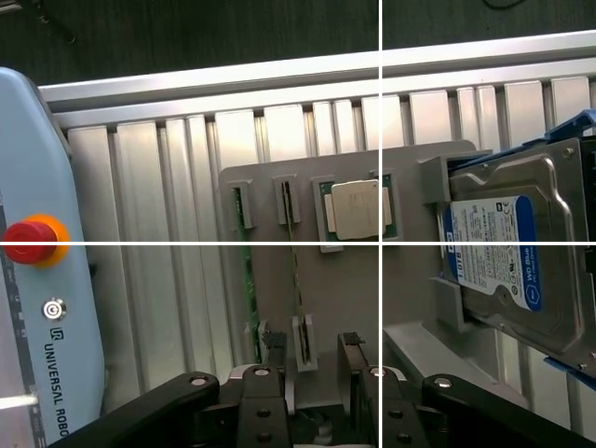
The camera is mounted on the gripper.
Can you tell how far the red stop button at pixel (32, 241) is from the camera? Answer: Maybe 0.238 m.
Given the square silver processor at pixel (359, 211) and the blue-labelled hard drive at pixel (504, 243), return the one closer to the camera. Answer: The closer one is the blue-labelled hard drive.
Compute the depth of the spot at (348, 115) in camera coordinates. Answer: 0.299 m or so.
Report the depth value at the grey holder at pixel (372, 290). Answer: Looks like 0.294 m.
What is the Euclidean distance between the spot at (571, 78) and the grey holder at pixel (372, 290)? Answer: 0.243 m
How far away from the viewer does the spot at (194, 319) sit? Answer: Somewhere near 0.300 m.
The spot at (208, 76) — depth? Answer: Depth: 0.295 m.
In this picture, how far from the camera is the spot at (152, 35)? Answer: 1.129 m from the camera.
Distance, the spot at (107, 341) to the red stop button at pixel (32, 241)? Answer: About 0.104 m, straight-line.
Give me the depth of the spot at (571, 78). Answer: I'd say 0.303 m.
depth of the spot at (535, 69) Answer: The spot at (535, 69) sits about 0.301 m away.
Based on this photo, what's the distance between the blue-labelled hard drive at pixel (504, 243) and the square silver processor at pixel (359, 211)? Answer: About 0.105 m.
